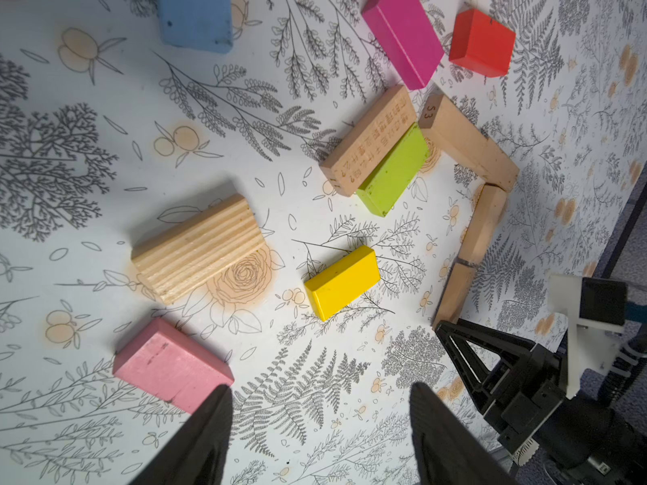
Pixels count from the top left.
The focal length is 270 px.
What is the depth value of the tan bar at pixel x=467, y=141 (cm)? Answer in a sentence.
I'd estimate 22.9 centimeters.
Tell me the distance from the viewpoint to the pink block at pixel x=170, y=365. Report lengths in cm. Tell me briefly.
Maybe 14.6 centimeters.
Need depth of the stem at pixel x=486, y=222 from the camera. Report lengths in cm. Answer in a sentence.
That's 27.9 centimeters.
